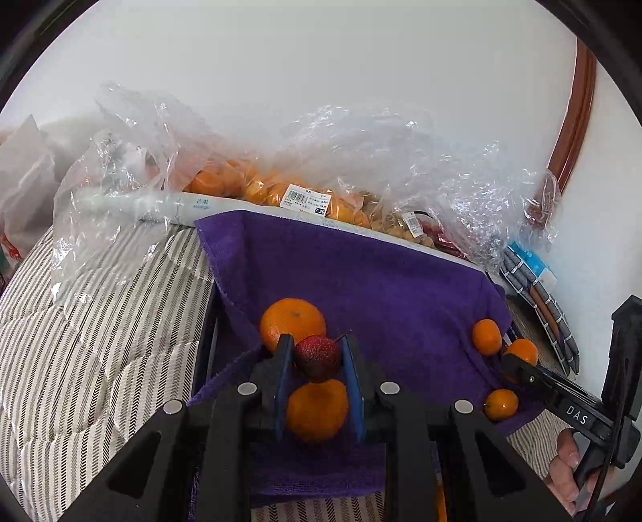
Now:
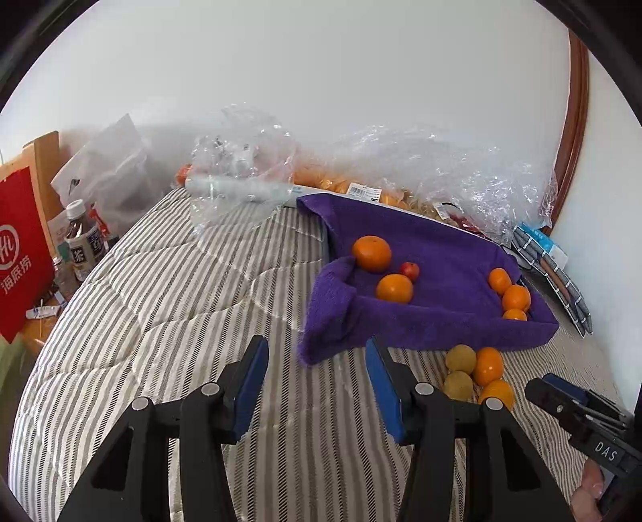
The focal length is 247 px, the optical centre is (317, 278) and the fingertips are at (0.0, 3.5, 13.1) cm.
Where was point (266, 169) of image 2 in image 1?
[152, 180]
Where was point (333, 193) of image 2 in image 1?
[253, 208]
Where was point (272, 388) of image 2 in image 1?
out of view
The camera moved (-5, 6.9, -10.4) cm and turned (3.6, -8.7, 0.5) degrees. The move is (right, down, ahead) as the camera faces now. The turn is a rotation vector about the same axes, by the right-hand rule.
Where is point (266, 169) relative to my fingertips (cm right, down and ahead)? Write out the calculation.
Same point in image 1: (152, 180)
Lens distortion: too large to triangulate
Depth by eye ~ 29.0 cm
Right of the camera ~ -6.5 cm
Down from the camera ~ -14.0 cm
Offset = (right, down, depth) - fingertips = (-6.5, -14.0, 29.0) - (0.0, 3.5, 13.1) = (-6.5, -17.5, 15.9) cm
Is that point where the fingertips would close? no
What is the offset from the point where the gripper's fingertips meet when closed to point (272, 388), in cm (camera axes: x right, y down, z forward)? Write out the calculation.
Same point in image 1: out of view, so can't triangulate
Depth by eye ~ 14.4 cm
Right of the camera ~ -2.8 cm
Down from the camera ~ 7.0 cm
Offset = (right, down, depth) - fingertips = (-2.8, 7.0, 14.4) - (0.0, 3.5, 13.1) = (-2.8, 3.5, 1.3) cm
Is that point where the fingertips would close? no
